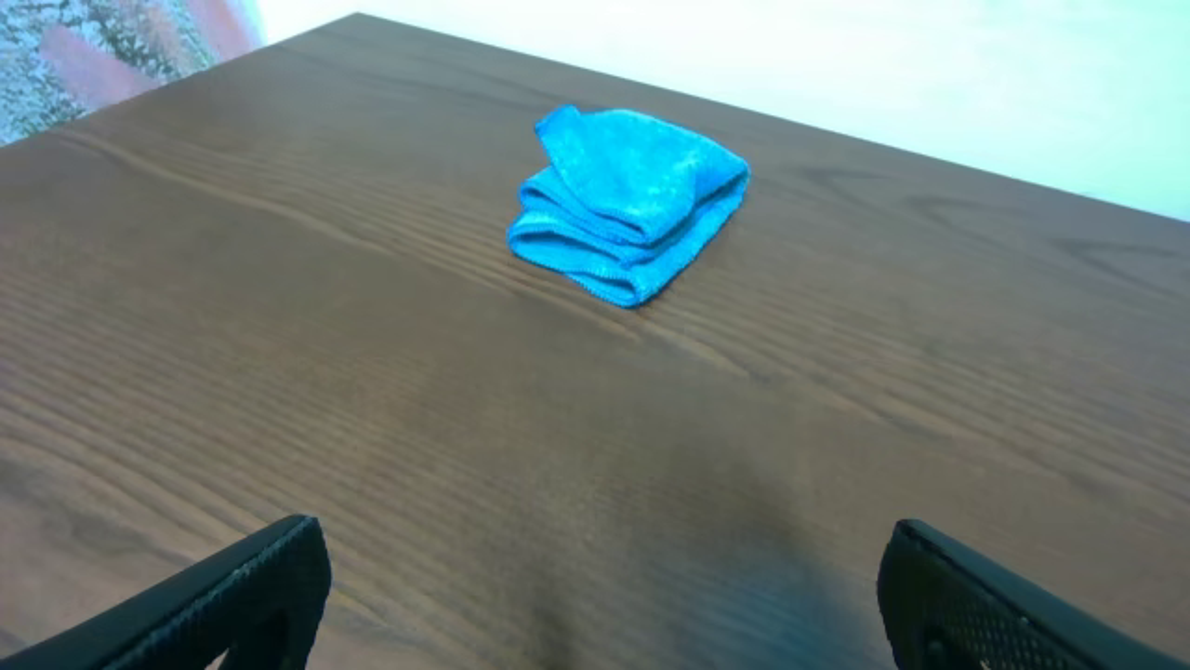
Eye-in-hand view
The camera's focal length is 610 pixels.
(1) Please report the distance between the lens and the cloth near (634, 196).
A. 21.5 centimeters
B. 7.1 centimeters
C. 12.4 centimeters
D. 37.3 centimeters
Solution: D.
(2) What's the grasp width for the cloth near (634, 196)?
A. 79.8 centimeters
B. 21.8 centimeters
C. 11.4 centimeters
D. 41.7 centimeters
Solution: C.
